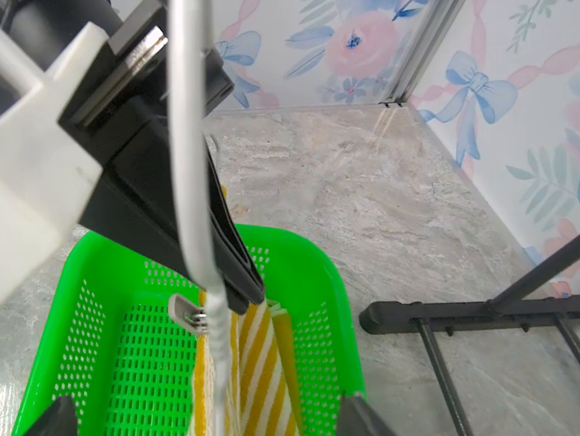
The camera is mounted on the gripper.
deeper object, pixel (548, 341) vs the yellow-and-white striped towel at pixel (260, 392)	pixel (548, 341)
pixel (31, 145) depth estimate	56 mm
pixel (138, 206) depth value	124 mm
pixel (426, 196) distance from viewpoint	643 mm
depth reading for pixel (342, 427)	99 mm
greater camera distance (pixel (434, 107), pixel (377, 319))	pixel (434, 107)
